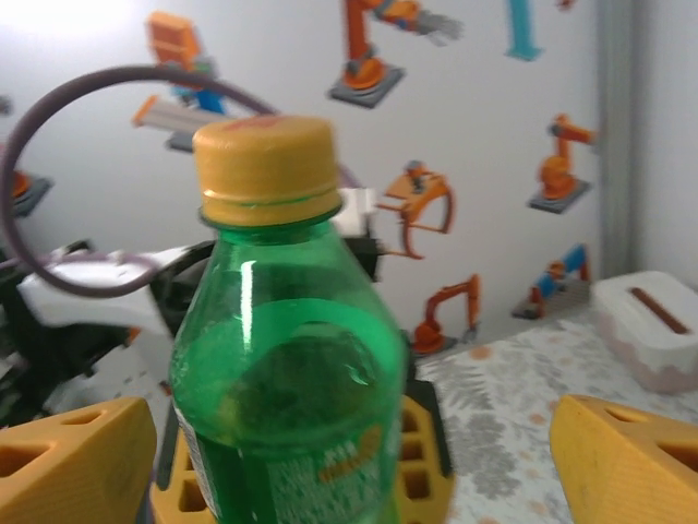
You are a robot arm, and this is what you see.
Does the bottle @ (289, 371) appear deeper in the image than the spot at pixel (364, 162)?
No
Camera distance of the spot at pixel (541, 70) (millimetres)? Just the number.
707
Which one is farther, camera-wise: the spot at pixel (596, 461) or the spot at pixel (154, 236)?
spot at pixel (154, 236)
What is the distance between the camera and the spot at pixel (307, 407) (millimetres)? Just the number.
89
What distance separates the spot at pixel (554, 361) from the camera (millimetres)? Just the number.
730
Guess how far the spot at pixel (406, 402) is from the lens. Report lengths in millimetres. Just the number.
175
Estimate the distance that separates the spot at pixel (307, 407) and the bottle @ (289, 371). Report lengths in millimetres. Just the number.
8
